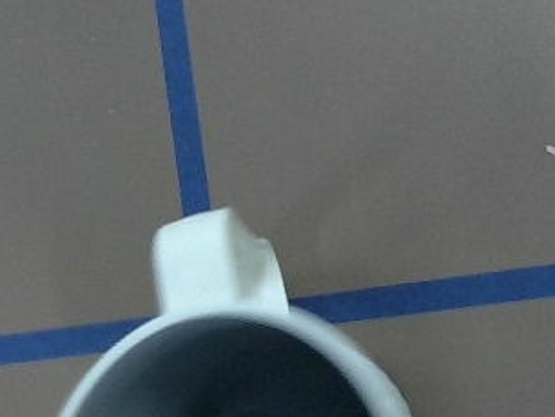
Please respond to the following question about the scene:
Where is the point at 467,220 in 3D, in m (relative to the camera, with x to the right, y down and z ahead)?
(0.061, 0.004, 0.267)

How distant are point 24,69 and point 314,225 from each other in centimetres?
11.9

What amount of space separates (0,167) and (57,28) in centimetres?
5.4

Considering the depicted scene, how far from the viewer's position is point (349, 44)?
0.278 m

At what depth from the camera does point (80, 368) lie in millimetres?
291

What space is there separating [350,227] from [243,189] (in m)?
0.038

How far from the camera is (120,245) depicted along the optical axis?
0.291 m

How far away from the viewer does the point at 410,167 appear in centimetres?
27.2

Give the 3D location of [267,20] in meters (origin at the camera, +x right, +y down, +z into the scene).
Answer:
(-0.003, -0.064, 0.284)

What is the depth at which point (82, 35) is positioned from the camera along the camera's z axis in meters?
0.298

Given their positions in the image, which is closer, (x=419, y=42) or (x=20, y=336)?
(x=419, y=42)

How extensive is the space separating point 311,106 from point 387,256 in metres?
0.056

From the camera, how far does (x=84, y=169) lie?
29.5 cm

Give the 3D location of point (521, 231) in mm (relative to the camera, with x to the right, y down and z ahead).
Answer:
(77, 7, 264)

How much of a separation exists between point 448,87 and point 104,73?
0.120m

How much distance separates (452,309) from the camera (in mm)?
266

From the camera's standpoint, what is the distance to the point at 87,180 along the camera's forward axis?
0.967 feet

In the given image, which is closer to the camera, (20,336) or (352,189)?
(352,189)

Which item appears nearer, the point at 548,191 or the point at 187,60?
the point at 548,191

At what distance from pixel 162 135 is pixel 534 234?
0.421 ft

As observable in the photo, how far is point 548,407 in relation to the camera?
259 millimetres
